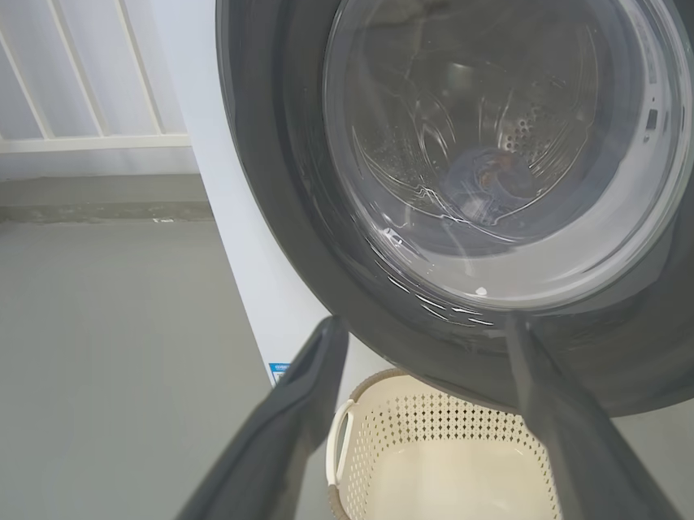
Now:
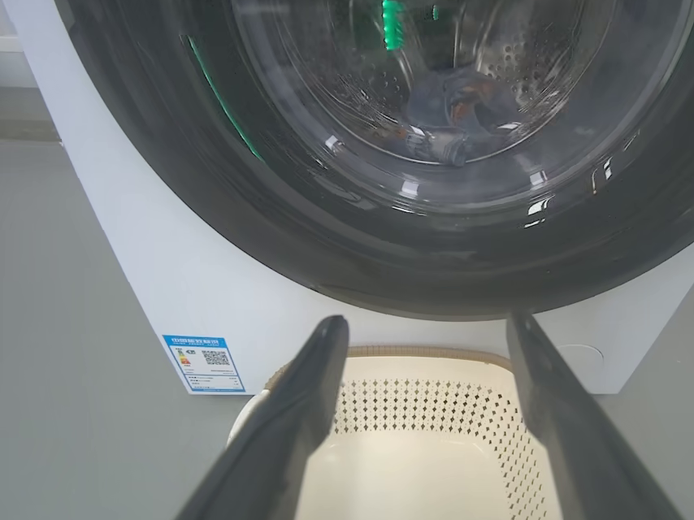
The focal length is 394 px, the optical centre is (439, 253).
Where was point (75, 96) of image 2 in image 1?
[229, 193]
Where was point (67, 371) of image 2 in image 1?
[183, 399]
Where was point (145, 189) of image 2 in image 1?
[269, 252]
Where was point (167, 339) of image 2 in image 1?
[272, 366]
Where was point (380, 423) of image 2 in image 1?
[436, 433]
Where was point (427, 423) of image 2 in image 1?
[476, 432]
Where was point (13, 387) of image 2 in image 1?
[142, 413]
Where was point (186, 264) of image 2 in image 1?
[291, 305]
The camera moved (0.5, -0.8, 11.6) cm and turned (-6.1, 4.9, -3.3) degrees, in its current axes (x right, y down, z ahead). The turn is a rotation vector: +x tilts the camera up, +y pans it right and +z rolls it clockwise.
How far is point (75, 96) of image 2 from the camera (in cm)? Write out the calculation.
In image 1: (229, 193)
Lens distortion: too large to triangulate
Estimated depth ≈ 25.6 cm
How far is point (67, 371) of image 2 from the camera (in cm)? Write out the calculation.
In image 1: (183, 399)
Lens distortion: too large to triangulate
Estimated depth ≈ 48.0 cm
